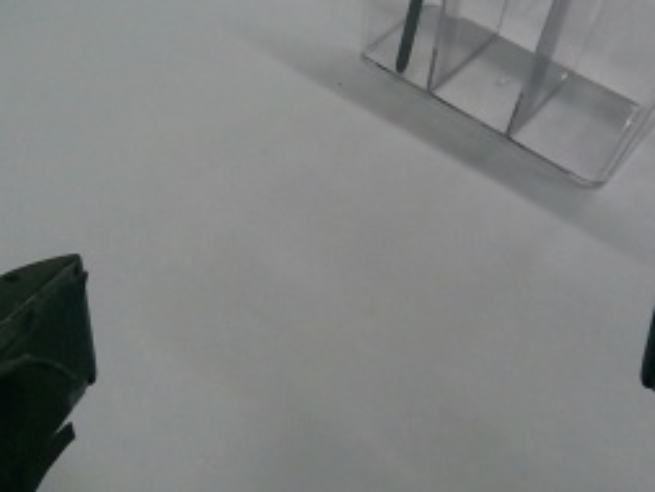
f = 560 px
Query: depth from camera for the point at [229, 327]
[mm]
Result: About 199 millimeters.
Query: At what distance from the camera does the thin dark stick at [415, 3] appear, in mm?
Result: Somewhere near 230 millimeters.
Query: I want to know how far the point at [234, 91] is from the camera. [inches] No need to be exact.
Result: 10 inches or so.
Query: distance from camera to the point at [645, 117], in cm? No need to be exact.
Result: Roughly 20 centimeters from the viewpoint.
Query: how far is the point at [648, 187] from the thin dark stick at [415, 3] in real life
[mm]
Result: 121 millimeters or so.
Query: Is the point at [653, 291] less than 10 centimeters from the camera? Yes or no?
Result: no
